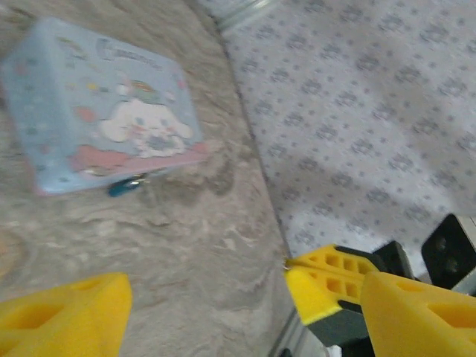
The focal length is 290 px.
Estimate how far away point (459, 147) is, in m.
0.588
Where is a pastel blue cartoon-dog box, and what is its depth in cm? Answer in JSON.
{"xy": [101, 109], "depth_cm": 23.8}
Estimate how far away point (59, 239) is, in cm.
25.3
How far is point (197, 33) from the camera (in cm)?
61.5
